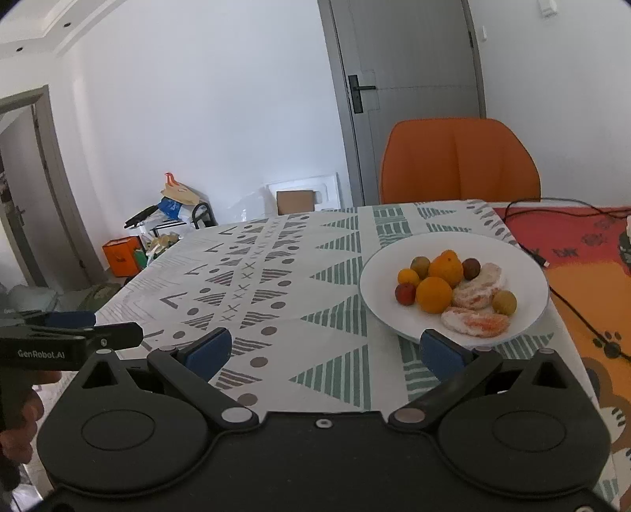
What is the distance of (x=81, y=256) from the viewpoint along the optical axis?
7.089 ft

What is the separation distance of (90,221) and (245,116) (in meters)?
1.834

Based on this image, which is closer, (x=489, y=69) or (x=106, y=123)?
(x=489, y=69)

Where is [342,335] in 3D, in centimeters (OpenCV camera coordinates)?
(1.8, 7.6, 29.2)

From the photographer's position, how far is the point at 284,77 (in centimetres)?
149.4

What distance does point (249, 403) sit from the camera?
233 mm

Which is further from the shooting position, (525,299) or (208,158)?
(208,158)

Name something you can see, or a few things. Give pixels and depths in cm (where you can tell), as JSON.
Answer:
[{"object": "grey door", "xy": [410, 79], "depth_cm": 139.2}, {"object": "orange chair", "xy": [459, 161], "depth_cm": 75.2}, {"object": "black cable", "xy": [580, 316]}, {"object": "orange mat", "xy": [592, 275]}, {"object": "red fruit", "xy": [405, 294], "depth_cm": 30.1}, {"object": "white plate", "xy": [524, 275], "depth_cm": 27.1}]

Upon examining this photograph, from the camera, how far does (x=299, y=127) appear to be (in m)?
1.637

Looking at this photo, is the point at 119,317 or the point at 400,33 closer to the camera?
the point at 119,317

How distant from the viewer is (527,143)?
1015 millimetres

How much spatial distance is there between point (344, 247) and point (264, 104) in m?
1.522

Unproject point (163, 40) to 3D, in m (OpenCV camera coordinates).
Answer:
(-1.126, -1.540, 1.389)

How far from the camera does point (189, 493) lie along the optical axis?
3.3 cm

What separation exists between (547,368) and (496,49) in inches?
64.55

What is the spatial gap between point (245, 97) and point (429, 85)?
1101mm

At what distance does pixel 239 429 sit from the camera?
0.051 meters

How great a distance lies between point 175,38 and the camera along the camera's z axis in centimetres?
138.4
